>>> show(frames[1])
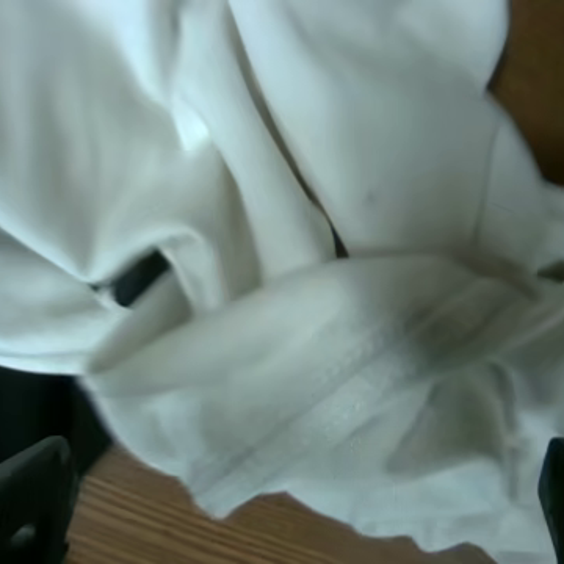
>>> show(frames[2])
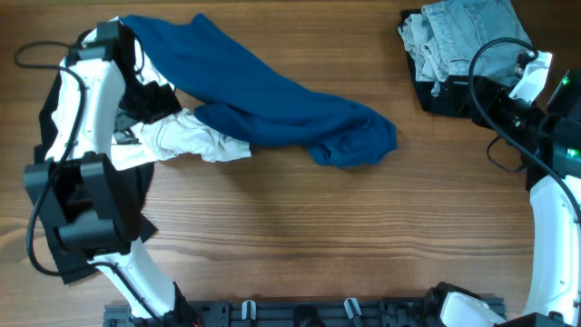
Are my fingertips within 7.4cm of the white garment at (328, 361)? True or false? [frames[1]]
true
